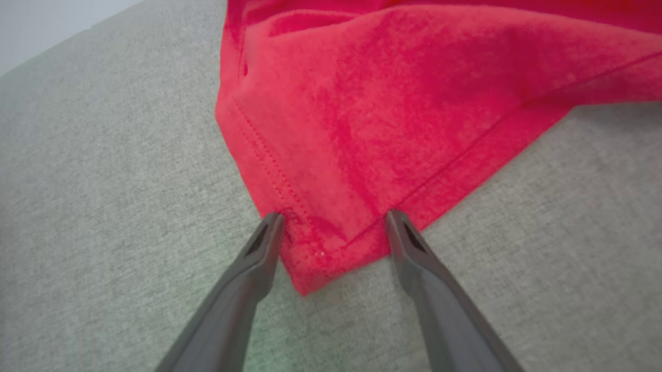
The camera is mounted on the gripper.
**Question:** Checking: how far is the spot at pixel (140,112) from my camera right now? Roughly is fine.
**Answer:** 5 inches

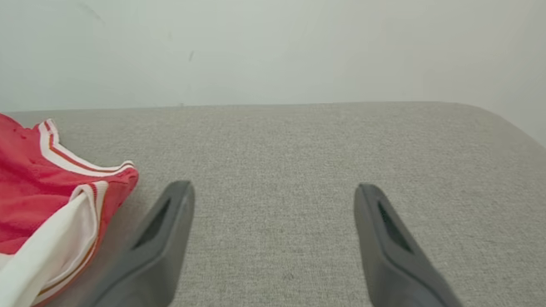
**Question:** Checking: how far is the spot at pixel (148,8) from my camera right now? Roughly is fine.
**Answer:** 27 inches

